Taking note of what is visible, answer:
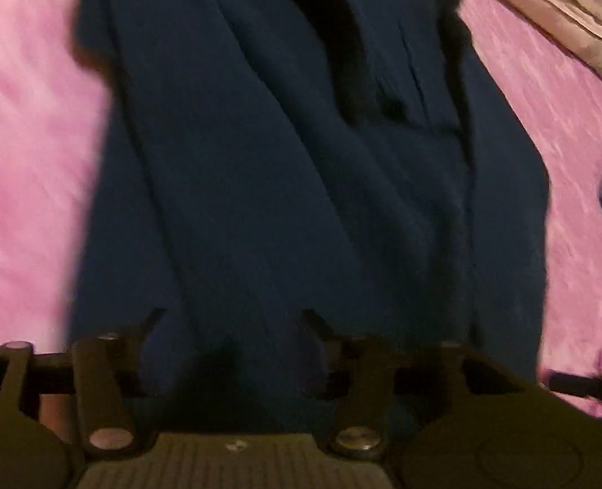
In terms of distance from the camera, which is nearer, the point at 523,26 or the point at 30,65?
the point at 30,65

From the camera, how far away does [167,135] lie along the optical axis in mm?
220

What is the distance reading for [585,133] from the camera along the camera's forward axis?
66.6cm

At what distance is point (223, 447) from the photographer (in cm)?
6.1

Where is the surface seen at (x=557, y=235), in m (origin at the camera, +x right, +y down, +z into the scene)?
(0.343, -0.006, 0.484)

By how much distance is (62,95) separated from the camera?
0.21 m

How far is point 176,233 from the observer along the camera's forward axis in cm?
21.1

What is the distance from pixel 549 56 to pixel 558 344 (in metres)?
0.56

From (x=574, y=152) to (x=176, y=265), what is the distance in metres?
0.68

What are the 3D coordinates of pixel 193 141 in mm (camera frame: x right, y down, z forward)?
(-59, -57, 225)

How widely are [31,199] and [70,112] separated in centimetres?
5.9

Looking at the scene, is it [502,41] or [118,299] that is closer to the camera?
[118,299]

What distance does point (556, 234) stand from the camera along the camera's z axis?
0.48 meters

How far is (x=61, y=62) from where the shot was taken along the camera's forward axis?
0.698 feet

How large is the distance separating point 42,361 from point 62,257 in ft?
0.43

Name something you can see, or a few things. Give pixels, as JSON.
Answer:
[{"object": "dark navy garment", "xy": [301, 172]}]

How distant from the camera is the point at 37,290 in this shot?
0.602 feet

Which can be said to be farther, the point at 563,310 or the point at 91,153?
the point at 563,310
